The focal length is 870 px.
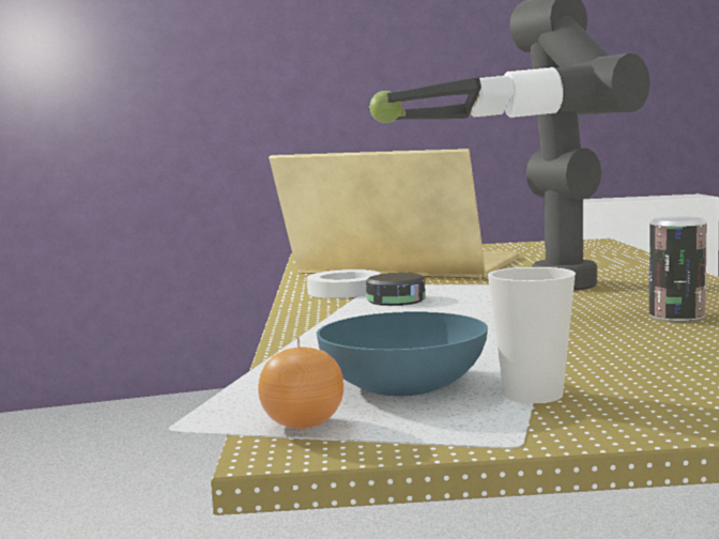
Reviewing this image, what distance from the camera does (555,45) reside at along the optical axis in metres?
1.169

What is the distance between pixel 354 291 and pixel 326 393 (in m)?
0.598

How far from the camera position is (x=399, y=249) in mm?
1435

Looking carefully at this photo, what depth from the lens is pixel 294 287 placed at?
1402 millimetres

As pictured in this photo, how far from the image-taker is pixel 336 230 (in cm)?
146.6

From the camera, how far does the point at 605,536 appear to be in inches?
97.27

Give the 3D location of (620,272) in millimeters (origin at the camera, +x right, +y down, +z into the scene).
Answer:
(425, 4, 1401)

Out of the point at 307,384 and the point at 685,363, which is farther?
the point at 685,363

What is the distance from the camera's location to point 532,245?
1773 millimetres

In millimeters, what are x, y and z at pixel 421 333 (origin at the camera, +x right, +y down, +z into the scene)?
(63, 65, 883)

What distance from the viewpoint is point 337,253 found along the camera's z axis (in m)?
1.489

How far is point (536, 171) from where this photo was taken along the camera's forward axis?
126.8 centimetres

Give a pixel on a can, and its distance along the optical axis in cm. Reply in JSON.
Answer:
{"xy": [677, 268], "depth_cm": 101.2}

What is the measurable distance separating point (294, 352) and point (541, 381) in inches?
8.46

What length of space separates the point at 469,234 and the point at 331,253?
0.257 metres

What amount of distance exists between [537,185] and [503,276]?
52.6 cm

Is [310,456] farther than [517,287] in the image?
No

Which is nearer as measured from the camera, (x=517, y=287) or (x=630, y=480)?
(x=630, y=480)
